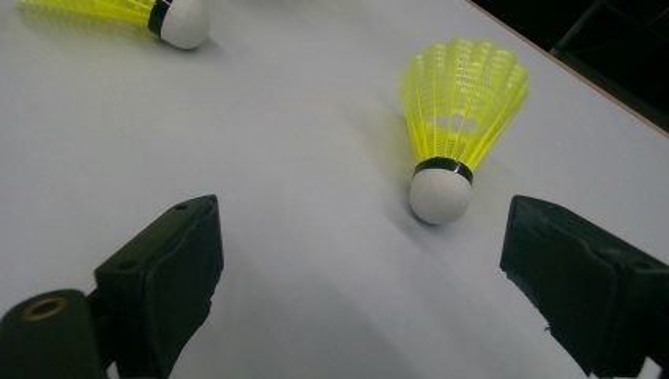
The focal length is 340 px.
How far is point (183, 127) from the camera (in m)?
0.149
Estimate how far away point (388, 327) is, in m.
0.121
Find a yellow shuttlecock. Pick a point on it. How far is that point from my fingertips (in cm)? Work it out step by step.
Where the fingertips would meet: pixel (361, 209), depth ≈ 11.2 cm
Yellow shuttlecock: pixel (463, 87), depth ≈ 15.5 cm
Forward = object depth - fingertip depth = 15.5 - 11.2 = 4.3 cm
Right of the fingertips ≈ 5.0 cm
Down from the fingertips ≈ -5.3 cm
Distance = √(forward² + right² + down²) = √(4.3² + 5.0² + (-5.3)²) = 8.5 cm
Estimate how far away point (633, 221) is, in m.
0.220
